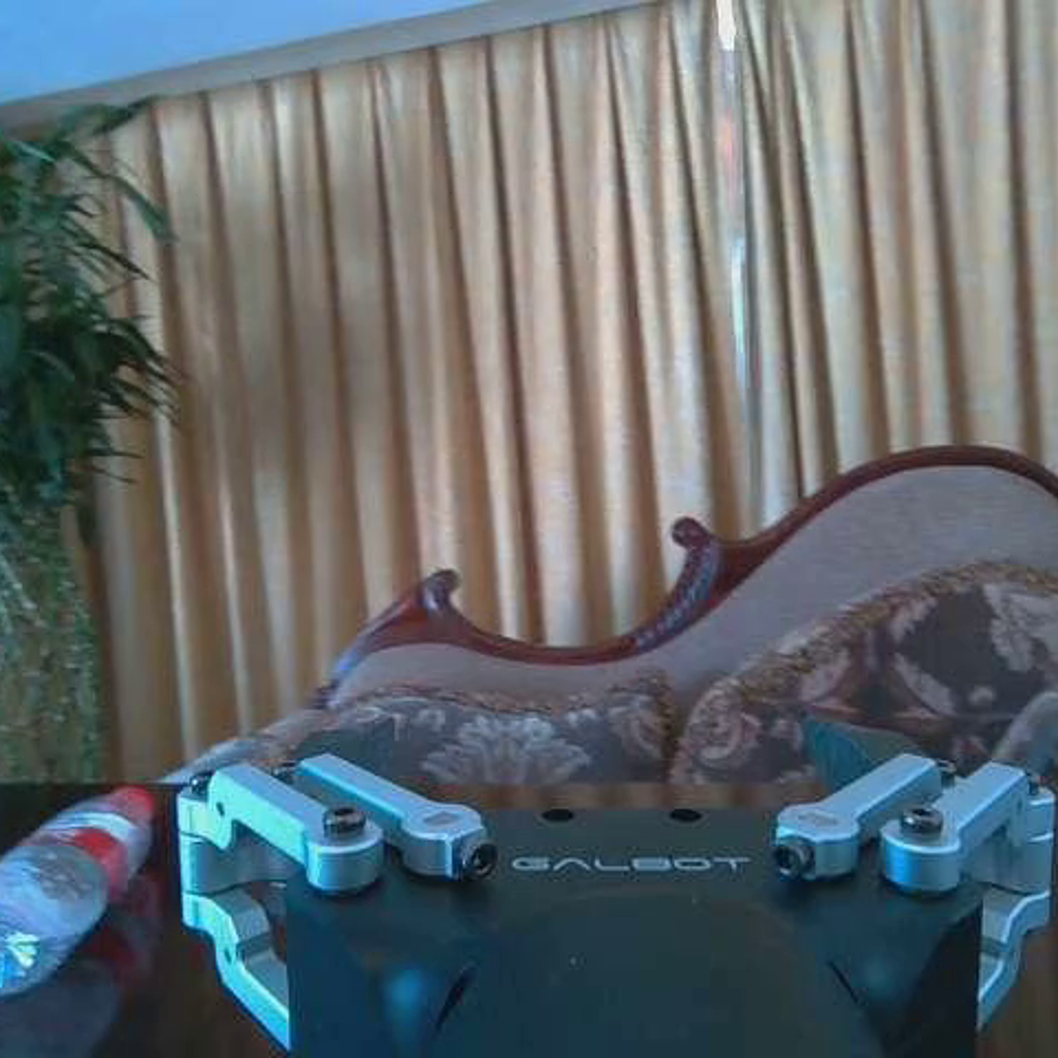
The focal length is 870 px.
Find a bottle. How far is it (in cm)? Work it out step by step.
Location: (42, 889)
Edges: (9, 851), (89, 931)
Size in pixels = √((89 − 9)² + (931 − 851)²) = 113 px
Actual size ≈ 6.0 cm
Distance = focal length × actual size ÷ size in pixels = 870 × 6.0 ÷ 113 = 46.2 cm
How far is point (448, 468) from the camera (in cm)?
249.3
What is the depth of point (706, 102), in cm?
228.3
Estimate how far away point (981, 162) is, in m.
2.196
